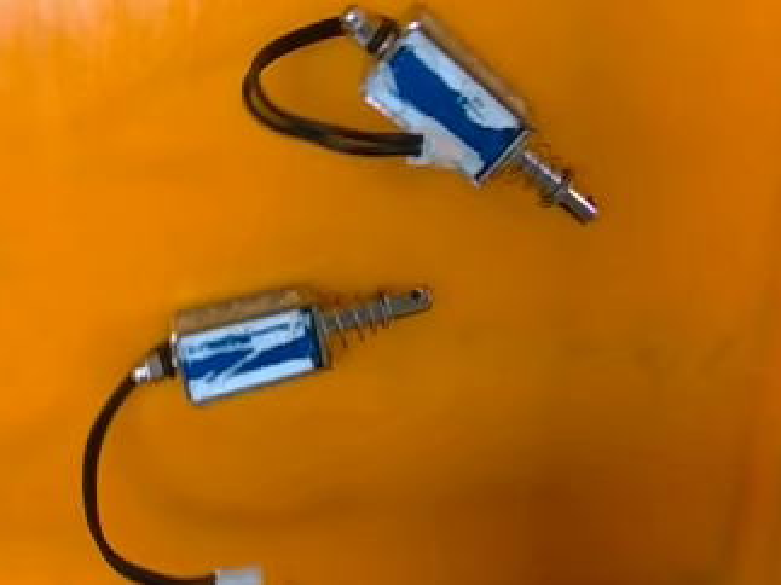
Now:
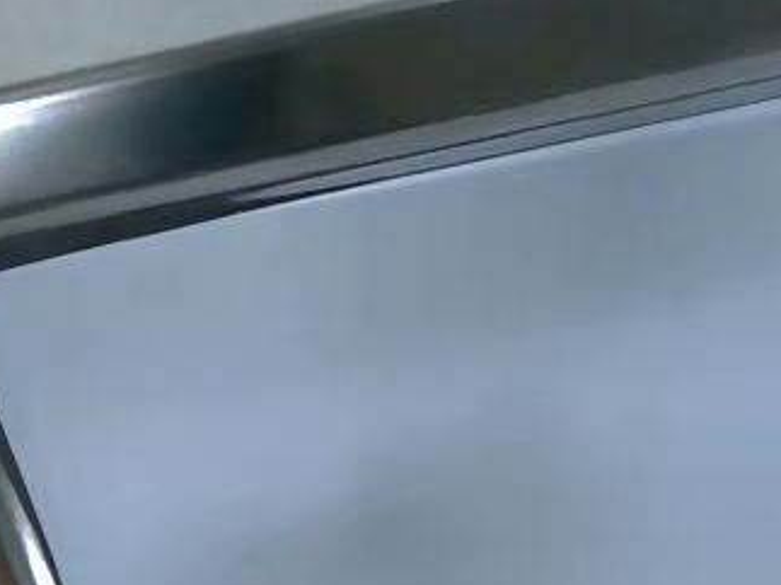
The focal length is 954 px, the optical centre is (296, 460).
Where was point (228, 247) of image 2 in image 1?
out of view
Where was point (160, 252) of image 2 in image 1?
out of view
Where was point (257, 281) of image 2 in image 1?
out of view
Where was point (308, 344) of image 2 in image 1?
out of view
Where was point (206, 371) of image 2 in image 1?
out of view
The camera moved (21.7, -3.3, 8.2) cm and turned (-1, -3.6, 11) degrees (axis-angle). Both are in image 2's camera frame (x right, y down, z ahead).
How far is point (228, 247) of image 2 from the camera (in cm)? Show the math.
In image 1: out of view, so can't triangulate
Depth by eye ~ 12.9 cm
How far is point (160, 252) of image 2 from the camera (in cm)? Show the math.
In image 1: out of view, so can't triangulate
Depth by eye ~ 12.7 cm
